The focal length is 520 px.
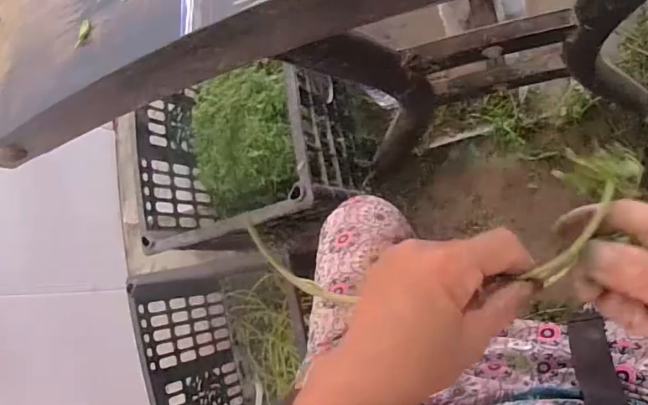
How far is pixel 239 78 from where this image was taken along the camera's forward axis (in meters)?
0.96

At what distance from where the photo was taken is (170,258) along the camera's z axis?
121.7 cm

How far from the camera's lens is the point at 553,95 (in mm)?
853

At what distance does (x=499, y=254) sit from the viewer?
0.23 meters

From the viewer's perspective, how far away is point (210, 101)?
996mm

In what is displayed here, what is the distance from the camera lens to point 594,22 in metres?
0.41

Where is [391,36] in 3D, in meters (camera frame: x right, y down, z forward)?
(0.127, -0.334, 0.995)

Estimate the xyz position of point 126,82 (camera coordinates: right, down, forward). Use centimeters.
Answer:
(-11.2, -6.4, 26.6)

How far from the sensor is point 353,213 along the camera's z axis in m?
0.56

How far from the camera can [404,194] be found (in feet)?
3.10

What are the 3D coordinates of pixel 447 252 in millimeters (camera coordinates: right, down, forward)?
(57, 23, 233)

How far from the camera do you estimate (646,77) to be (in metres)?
0.78
